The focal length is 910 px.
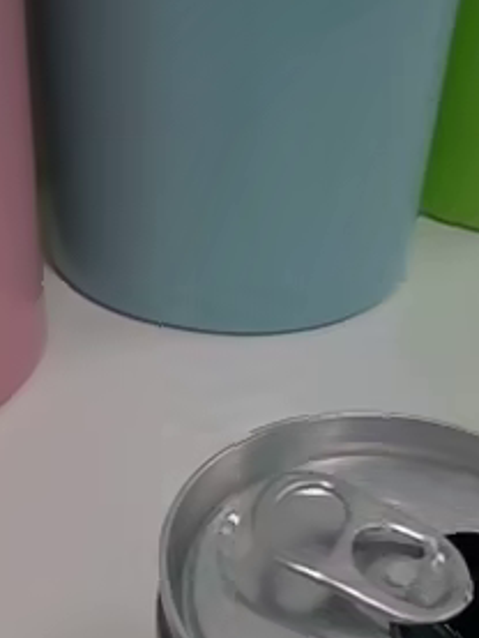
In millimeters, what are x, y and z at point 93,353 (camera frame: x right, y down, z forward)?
(-51, 13, 318)

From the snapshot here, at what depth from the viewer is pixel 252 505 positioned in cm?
10.4

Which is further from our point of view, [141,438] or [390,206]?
[390,206]

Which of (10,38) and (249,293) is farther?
(249,293)

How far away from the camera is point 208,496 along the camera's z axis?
0.104 m

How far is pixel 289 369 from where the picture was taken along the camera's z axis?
12.38 inches

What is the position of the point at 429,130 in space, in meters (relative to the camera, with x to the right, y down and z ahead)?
(0.070, -0.068, 0.340)

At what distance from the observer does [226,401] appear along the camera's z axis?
0.296 m

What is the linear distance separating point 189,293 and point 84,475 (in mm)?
87

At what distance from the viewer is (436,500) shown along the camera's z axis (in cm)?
10.7

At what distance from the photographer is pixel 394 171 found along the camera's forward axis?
1.069ft

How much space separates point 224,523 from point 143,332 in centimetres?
23.3

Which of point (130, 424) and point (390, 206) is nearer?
point (130, 424)

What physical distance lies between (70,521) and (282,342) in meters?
0.115

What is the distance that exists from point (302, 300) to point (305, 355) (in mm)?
21

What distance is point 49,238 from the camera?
359mm

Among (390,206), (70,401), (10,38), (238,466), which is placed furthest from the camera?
(390,206)

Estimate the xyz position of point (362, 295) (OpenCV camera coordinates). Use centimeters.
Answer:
(4.6, -0.8, 34.3)

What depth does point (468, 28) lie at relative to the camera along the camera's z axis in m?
0.377

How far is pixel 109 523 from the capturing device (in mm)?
244

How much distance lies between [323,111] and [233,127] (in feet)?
0.095

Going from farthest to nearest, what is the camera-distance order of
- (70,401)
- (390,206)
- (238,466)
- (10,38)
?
(390,206)
(70,401)
(10,38)
(238,466)

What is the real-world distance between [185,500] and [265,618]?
0.018 m
